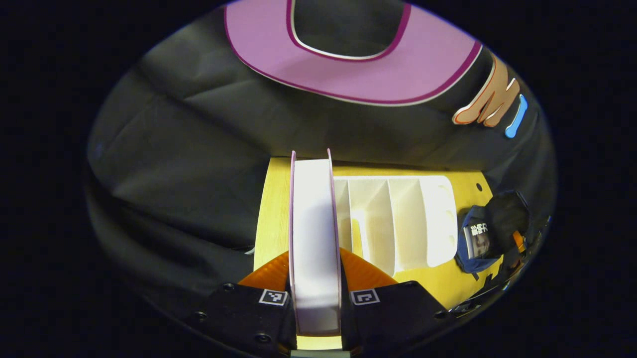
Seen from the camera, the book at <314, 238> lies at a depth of 11.3 centimetres.
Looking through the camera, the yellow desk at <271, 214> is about 46.0 centimetres away.
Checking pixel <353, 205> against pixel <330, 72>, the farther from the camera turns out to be pixel <353, 205>.
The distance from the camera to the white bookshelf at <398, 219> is 41.9 centimetres.
